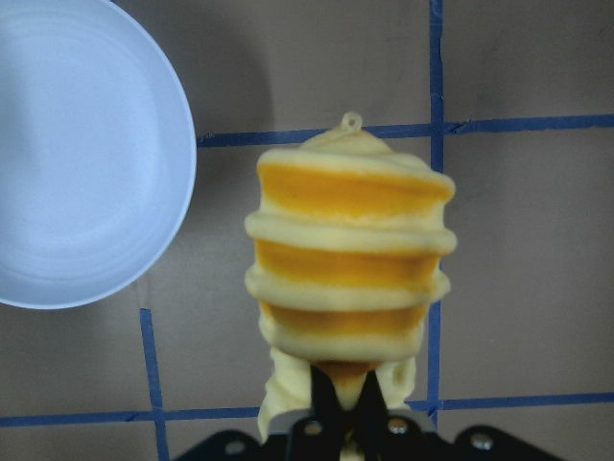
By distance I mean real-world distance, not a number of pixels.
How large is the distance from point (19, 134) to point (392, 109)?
29.0 centimetres

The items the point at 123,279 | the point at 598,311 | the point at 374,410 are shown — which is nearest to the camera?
the point at 374,410

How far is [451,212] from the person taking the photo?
36.3 centimetres

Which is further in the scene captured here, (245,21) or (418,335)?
(245,21)

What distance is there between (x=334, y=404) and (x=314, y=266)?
40 mm

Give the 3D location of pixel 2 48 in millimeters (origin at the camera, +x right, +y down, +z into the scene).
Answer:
(-219, -130, 315)

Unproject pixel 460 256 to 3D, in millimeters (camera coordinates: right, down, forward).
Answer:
(125, 22, 370)

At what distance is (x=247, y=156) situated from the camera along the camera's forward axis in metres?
0.354

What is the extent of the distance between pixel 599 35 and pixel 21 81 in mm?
434

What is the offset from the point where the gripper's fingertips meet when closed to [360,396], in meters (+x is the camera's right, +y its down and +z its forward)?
(0.004, -0.008, -0.025)

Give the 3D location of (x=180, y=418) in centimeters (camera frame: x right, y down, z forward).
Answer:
(-11.6, 16.9, 40.2)

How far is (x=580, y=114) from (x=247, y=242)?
282 mm

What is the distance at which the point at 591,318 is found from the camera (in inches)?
14.98

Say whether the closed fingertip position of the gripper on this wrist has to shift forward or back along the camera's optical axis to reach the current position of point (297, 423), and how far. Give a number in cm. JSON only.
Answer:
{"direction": "back", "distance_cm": 4.3}

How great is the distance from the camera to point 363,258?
4.95 inches

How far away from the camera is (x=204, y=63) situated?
1.120 feet

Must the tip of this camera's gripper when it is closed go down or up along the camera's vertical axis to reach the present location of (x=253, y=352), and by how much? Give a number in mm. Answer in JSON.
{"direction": "down", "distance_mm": 49}

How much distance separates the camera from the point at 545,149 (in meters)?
0.352

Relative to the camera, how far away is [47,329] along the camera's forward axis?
387mm

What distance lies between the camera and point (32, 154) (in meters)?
0.352

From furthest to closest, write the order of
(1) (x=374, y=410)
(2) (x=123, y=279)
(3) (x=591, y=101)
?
(3) (x=591, y=101), (2) (x=123, y=279), (1) (x=374, y=410)

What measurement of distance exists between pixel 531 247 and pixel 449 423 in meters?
0.173

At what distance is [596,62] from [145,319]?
416 millimetres

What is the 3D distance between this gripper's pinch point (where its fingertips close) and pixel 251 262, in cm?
22.2

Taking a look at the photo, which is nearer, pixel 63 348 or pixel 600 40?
pixel 600 40

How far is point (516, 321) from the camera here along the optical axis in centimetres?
38.1

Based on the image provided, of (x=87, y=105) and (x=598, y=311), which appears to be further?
(x=598, y=311)
